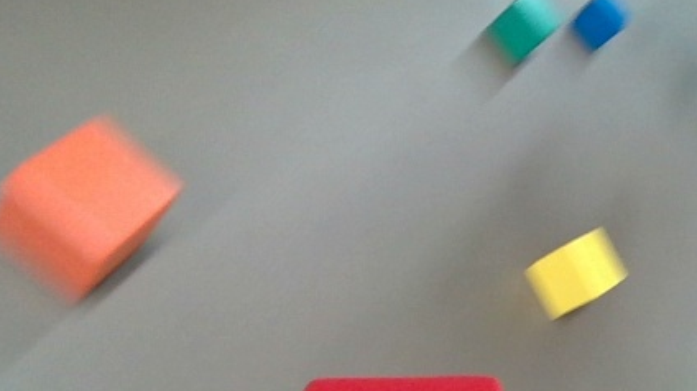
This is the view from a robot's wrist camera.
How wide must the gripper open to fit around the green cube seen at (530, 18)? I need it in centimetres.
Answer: 4.8 cm wide.
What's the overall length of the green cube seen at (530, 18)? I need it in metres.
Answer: It's 0.070 m long.
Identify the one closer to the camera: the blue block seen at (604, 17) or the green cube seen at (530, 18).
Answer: It looks like the green cube is nearer.
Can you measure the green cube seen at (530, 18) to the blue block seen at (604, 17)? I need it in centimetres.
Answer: That's roughly 21.1 cm.
